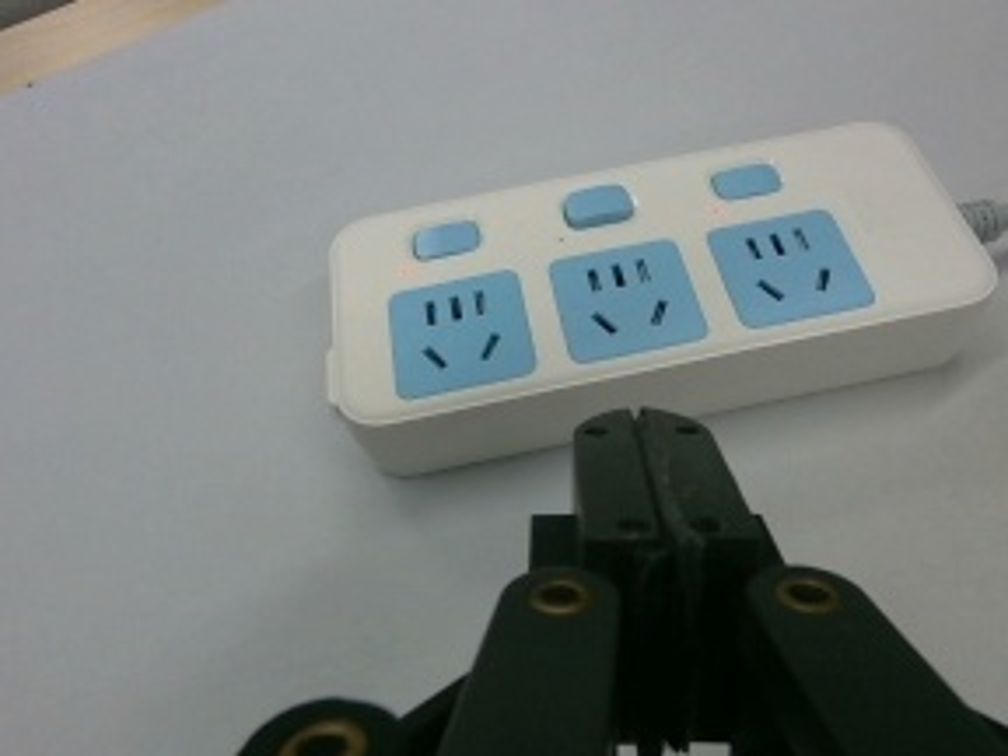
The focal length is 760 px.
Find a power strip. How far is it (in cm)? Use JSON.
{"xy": [638, 316], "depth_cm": 18.8}
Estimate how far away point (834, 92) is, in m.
0.276
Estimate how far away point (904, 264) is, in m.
0.194
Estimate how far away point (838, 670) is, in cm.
6.2
